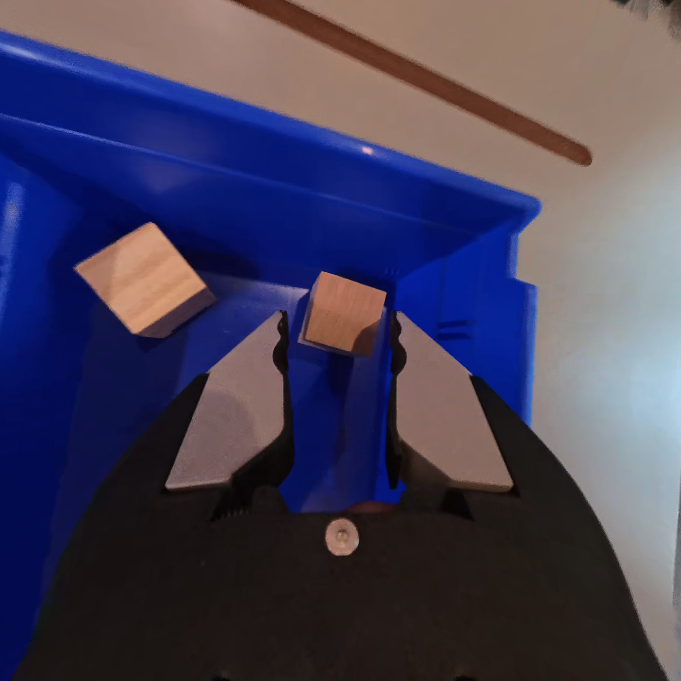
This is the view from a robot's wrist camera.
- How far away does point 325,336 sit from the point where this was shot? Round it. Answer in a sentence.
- From where the picture was taken, point 325,336 is about 15cm away.
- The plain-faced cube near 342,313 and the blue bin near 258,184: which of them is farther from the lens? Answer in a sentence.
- Comparing the plain-faced cube near 342,313 with the blue bin near 258,184, the object at greater depth is the plain-faced cube.
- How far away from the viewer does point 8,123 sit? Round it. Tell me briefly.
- Point 8,123 has a depth from the camera of 9cm.
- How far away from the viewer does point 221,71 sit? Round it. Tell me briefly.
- Point 221,71 appears at a camera distance of 19cm.
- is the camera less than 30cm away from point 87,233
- Yes.
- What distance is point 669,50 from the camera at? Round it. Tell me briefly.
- Point 669,50 appears at a camera distance of 30cm.
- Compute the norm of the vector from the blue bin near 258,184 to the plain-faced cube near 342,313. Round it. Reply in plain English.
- Straight-line distance, the blue bin near 258,184 to the plain-faced cube near 342,313: 7cm.
